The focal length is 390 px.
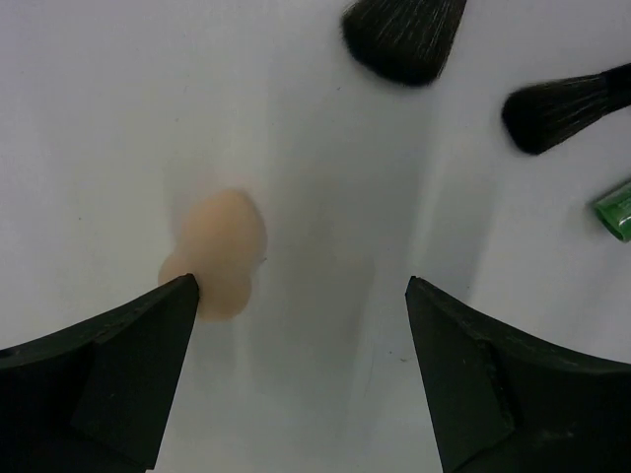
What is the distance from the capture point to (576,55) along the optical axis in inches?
5.34

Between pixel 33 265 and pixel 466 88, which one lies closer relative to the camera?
pixel 466 88

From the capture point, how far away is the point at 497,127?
149 mm

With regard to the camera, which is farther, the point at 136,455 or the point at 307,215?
the point at 307,215

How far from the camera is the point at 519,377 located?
0.069 meters

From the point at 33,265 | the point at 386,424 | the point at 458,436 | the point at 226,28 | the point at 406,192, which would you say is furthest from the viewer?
the point at 386,424

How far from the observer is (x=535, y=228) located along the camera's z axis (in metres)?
0.168

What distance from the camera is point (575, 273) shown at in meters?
0.177

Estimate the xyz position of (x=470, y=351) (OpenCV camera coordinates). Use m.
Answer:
(0.035, 0.027, 0.090)

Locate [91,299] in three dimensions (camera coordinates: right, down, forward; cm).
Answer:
(-12.3, 3.3, 20.6)

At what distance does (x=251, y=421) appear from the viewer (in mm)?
246

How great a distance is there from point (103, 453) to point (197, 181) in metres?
0.111

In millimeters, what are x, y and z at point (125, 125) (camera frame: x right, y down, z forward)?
(-81, -46, 160)

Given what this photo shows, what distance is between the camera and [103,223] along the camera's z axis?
0.600 ft

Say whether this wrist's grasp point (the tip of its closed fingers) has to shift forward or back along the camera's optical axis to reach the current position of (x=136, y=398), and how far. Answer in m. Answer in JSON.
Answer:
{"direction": "back", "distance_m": 0.049}

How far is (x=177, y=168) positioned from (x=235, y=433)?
0.181m

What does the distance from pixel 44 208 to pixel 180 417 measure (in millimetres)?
153

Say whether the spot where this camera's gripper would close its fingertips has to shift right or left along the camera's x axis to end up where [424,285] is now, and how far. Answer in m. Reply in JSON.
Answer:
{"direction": "right", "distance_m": 0.043}

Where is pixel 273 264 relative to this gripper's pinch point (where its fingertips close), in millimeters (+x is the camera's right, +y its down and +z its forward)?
(-15, -5, 38)

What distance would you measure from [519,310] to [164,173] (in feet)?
0.589

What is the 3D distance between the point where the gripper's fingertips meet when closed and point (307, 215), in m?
0.037

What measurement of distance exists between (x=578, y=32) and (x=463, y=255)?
0.309 feet

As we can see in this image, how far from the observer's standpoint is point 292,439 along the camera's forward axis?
251mm

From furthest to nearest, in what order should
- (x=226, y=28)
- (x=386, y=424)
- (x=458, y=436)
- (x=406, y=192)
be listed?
(x=386, y=424) → (x=406, y=192) → (x=226, y=28) → (x=458, y=436)

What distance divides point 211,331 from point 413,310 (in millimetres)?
119

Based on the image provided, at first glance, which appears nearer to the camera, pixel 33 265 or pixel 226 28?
pixel 226 28

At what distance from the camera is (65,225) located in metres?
0.185
